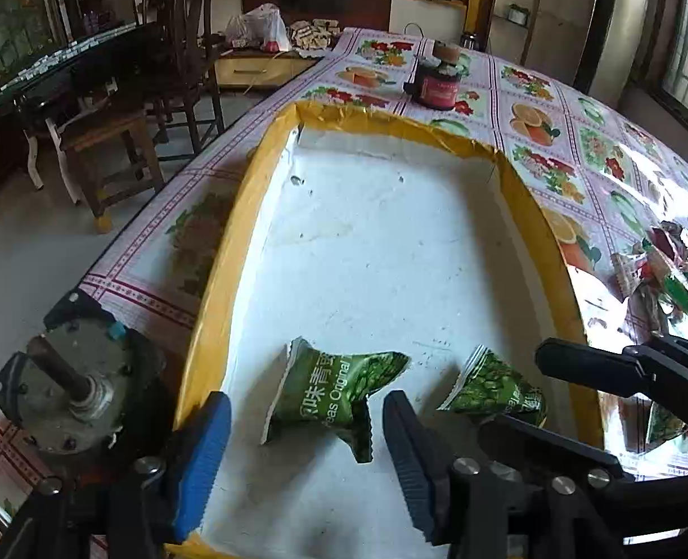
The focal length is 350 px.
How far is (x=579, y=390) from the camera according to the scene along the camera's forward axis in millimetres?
146

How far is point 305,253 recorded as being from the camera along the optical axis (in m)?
0.208

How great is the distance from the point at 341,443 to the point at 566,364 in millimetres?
109

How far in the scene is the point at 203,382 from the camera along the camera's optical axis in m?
0.117

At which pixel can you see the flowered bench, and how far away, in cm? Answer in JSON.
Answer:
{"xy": [562, 111], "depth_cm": 41.0}

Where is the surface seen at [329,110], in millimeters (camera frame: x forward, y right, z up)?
(256, -8, 136)

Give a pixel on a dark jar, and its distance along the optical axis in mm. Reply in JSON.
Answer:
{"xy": [438, 83], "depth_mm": 362}

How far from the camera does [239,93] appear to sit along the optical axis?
2.013 metres

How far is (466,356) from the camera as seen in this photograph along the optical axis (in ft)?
0.581

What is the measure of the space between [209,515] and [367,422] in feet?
0.257

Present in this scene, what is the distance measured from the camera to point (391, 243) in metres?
0.224

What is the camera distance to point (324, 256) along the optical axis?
0.209 metres

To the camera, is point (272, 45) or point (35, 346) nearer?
point (35, 346)

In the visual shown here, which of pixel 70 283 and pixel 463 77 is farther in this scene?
pixel 70 283

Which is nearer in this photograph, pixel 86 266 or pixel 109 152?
pixel 86 266

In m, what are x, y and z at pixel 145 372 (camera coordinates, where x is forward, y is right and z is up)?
(0.099, -0.066, -0.030)

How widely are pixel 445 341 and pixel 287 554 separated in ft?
0.434

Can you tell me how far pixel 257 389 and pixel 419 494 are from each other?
96 millimetres

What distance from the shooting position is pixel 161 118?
5.643ft
